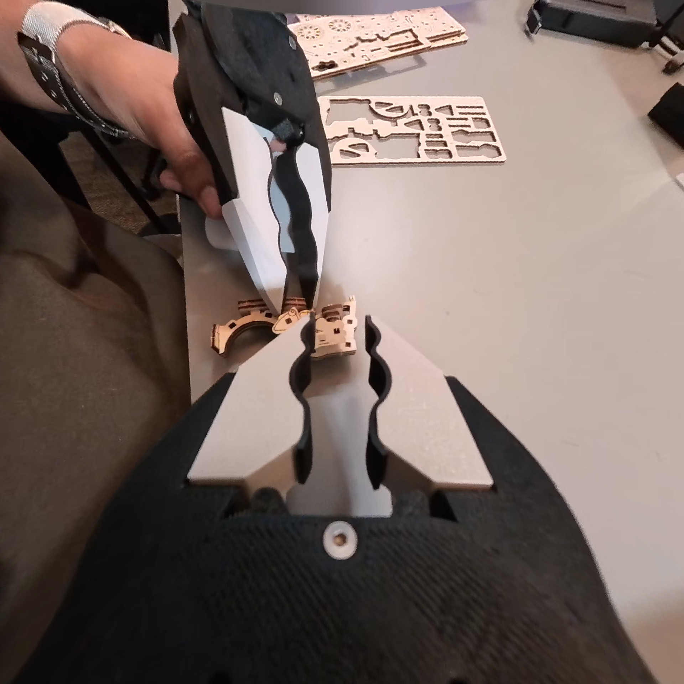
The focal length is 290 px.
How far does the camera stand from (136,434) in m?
0.157

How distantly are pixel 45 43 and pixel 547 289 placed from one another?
353 millimetres

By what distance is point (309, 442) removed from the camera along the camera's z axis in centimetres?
7.6

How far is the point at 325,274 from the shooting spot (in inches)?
8.32

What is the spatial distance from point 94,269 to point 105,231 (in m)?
0.058

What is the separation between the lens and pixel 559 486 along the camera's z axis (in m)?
0.166

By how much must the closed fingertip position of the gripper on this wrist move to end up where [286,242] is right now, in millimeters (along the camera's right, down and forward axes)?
(-38, -53, 42)

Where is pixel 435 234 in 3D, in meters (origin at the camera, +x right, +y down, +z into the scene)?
(0.075, -0.086, 0.229)

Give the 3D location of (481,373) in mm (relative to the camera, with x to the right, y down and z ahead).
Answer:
(92, 21, 189)

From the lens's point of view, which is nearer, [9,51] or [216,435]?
[216,435]

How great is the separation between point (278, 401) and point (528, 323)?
0.196 metres

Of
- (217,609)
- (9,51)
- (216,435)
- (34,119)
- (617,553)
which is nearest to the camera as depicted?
(217,609)

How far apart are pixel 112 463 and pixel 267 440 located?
0.131m

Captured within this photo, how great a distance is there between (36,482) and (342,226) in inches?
9.02

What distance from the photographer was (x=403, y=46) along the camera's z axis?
1.009 ft

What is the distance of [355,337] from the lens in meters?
0.195

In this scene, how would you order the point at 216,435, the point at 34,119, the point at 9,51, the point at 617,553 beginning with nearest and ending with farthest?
the point at 216,435 < the point at 617,553 < the point at 9,51 < the point at 34,119

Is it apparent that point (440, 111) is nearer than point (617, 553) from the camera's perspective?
No

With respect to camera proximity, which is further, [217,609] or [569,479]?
[569,479]

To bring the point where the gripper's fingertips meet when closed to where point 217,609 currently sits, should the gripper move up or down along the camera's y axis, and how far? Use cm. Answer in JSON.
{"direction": "down", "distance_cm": 5.4}

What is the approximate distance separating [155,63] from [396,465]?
235 millimetres

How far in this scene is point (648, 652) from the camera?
5.54 inches

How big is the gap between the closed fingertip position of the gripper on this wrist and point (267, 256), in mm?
52

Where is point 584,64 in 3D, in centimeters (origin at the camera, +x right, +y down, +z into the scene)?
(27.4, -31.3, 32.4)

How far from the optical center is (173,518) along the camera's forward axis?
5.6cm

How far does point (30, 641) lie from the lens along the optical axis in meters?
0.121

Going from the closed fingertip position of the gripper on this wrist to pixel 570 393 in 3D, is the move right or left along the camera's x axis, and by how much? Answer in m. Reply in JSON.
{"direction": "right", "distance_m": 0.149}
